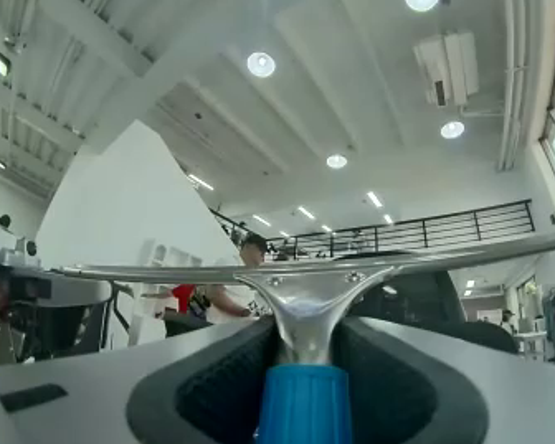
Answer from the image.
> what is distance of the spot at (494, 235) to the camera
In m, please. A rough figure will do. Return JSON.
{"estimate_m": 4.10}
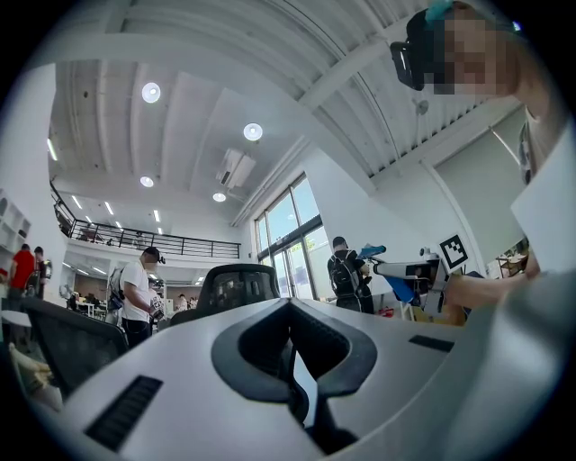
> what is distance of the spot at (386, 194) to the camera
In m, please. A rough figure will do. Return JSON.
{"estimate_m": 2.06}
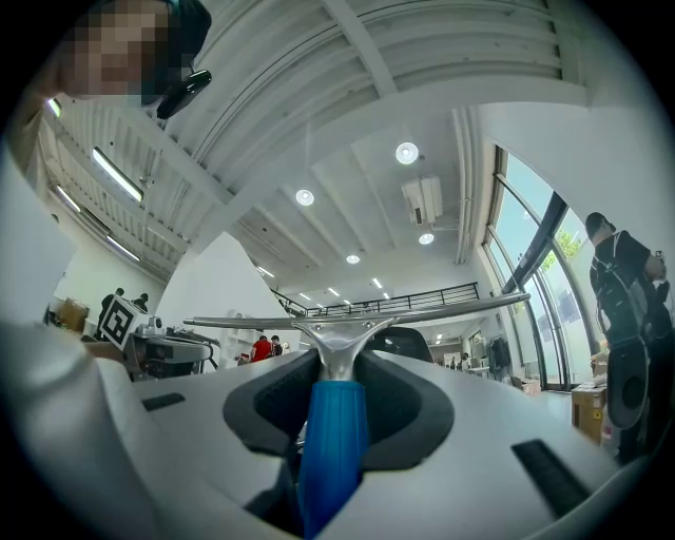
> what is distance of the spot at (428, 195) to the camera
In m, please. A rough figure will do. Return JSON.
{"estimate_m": 3.75}
